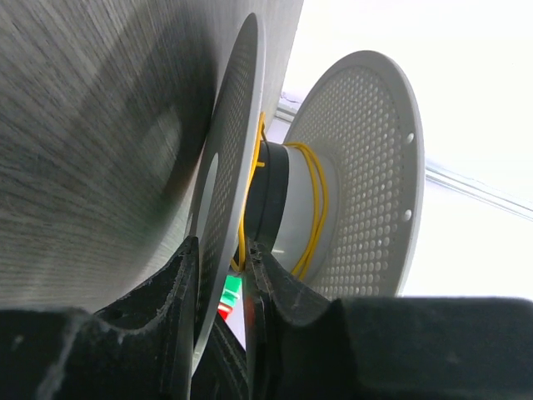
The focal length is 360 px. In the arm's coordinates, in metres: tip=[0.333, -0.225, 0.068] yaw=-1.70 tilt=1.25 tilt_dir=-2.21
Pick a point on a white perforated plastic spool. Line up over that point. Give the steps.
White perforated plastic spool: at (356, 121)
Spot straight below the gripper: (100, 196)
Error right in the image ≈ 0.099 m
Error up in the image ≈ -0.045 m (measured in the arm's xy plane; from this camera angle, the point appears above the landing spot)
Image right, in the arm's axes = (cos(yaw), sin(yaw)) = (cos(-1.70), sin(-1.70)) = (-0.129, -0.992)
Image up, in the arm's axes = (-sin(yaw), cos(yaw)) = (0.992, -0.129)
Move = error right × image right + error up × image up = 0.099 × (-0.129, -0.992) + (-0.045) × (0.992, -0.129) = (-0.057, -0.092) m
Target = tip + move = (0.333, -0.225) + (-0.057, -0.092) = (0.276, -0.317) m
Length of the move = √((-0.057)² + (-0.092)²) = 0.108 m
Lined up already (within 0.02 m)? 0.108 ≥ 0.02, so no
